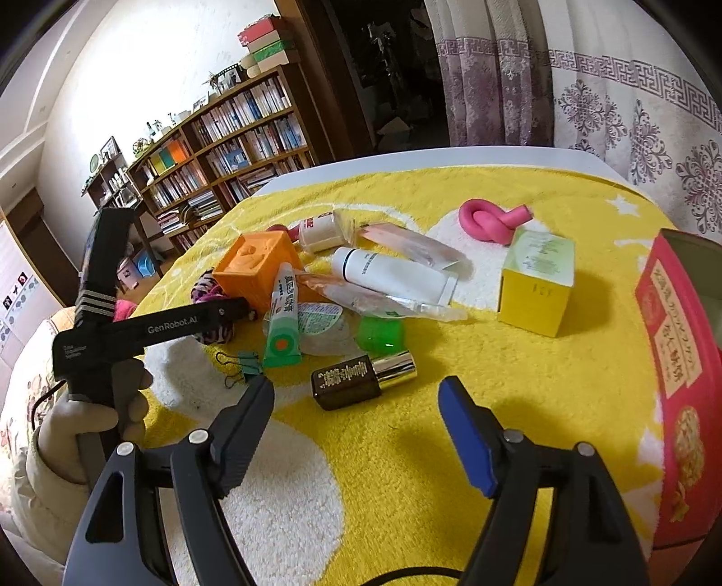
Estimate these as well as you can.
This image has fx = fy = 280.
Operator: How far away does the green-capped tube at (282, 322) sit from the point where this was shot, in mm?
Robot: 175mm
Operator: How far away does the green binder clip at (248, 365) sit from the point where this was shot, in mm?
Robot: 186mm
Operator: How far away does the gold cap at (395, 369) sit from the point where this was shot, in mm?
Robot: 148mm
Operator: How far away does the white tube at (392, 270) sit from the point where this was shot, in mm?
Robot: 207mm
Operator: How far away does the spot at pixel (442, 234) sit from the point where this was shot, in mm?
Robot: 252mm
